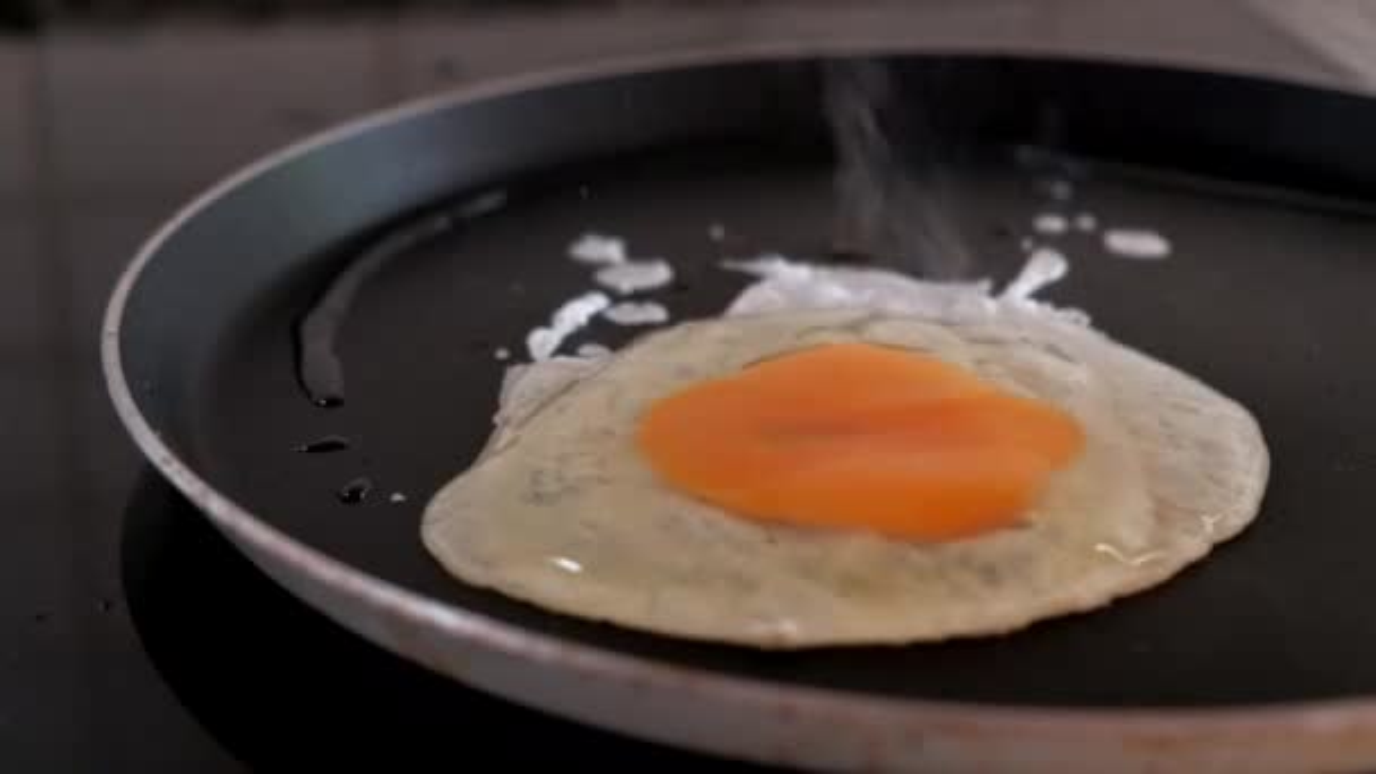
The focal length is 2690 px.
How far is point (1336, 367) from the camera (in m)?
0.349
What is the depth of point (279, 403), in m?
0.336
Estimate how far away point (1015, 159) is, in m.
0.412
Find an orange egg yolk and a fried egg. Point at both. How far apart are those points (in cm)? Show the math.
Orange egg yolk: pixel (858, 444), depth ≈ 31.3 cm
Fried egg: pixel (849, 474), depth ≈ 30.6 cm
Difference in the image plane ≈ 0.4 cm
Depth difference = 31.3 - 30.6 = 0.7 cm
Straight-line distance = √(difference in the image plane² + depth difference²) = √(0.4² + 0.7²) = 0.8 cm
